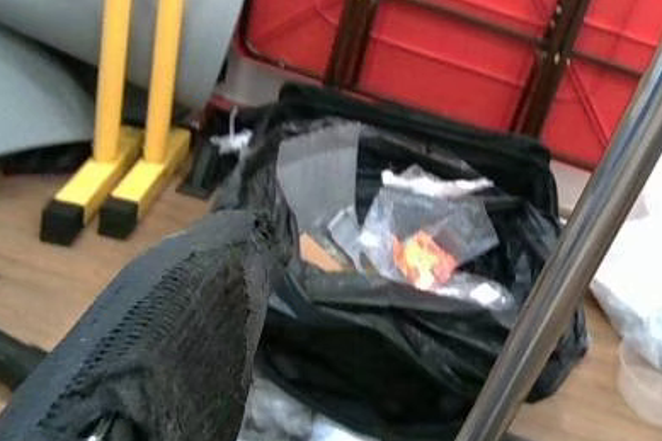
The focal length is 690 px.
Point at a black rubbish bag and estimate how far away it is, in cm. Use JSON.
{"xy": [388, 358], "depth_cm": 79.5}
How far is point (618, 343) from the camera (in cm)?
122.8
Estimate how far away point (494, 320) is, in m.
0.83
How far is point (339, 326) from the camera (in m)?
0.76
